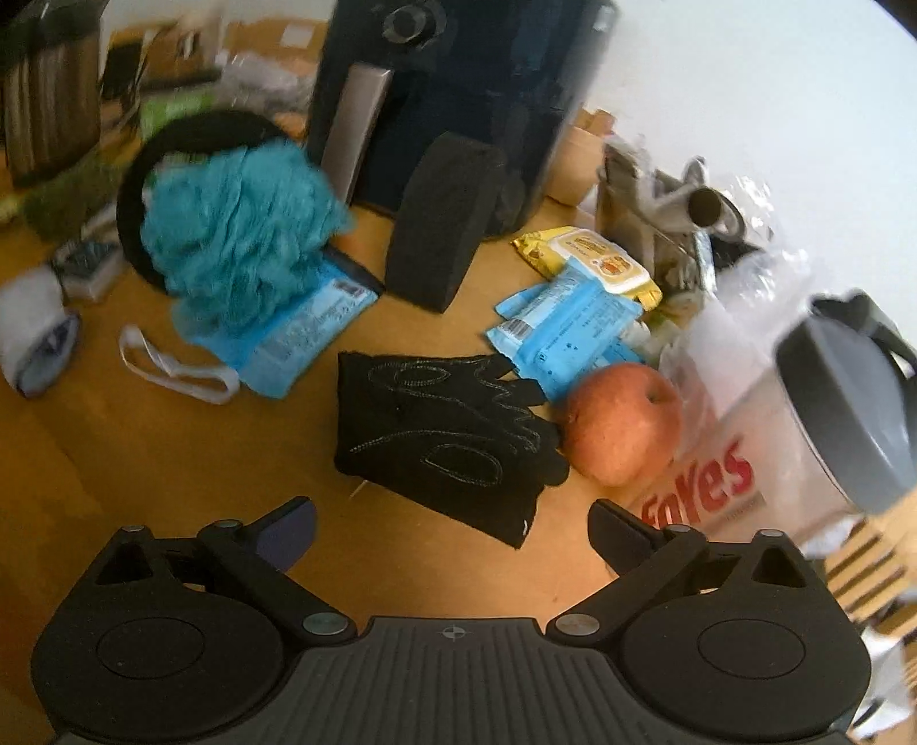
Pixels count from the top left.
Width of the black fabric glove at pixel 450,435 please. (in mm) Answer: The black fabric glove at pixel 450,435 has a width of 144 mm.
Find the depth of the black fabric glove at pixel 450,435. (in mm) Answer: The black fabric glove at pixel 450,435 is at a depth of 218 mm.
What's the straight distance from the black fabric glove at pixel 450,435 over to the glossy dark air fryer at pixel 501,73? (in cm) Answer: The glossy dark air fryer at pixel 501,73 lies at a distance from the black fabric glove at pixel 450,435 of about 27.2 cm.
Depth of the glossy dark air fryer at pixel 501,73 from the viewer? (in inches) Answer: The range from the camera to the glossy dark air fryer at pixel 501,73 is 10.2 in.
